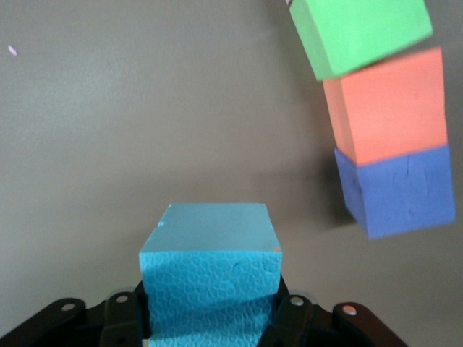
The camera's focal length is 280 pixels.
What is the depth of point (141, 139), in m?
0.262
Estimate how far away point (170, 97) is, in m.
0.247
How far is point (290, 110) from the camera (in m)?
0.241
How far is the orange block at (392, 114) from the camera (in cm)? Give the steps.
Physical size ≈ 6.2 cm
Edges: (380, 62), (402, 154)
Apparent size = √((402 − 380)² + (154 − 62)²) = 95 px
Distance from the camera = focal length × physical size / apparent size = 280 × 6.2 / 95 = 18.3 cm
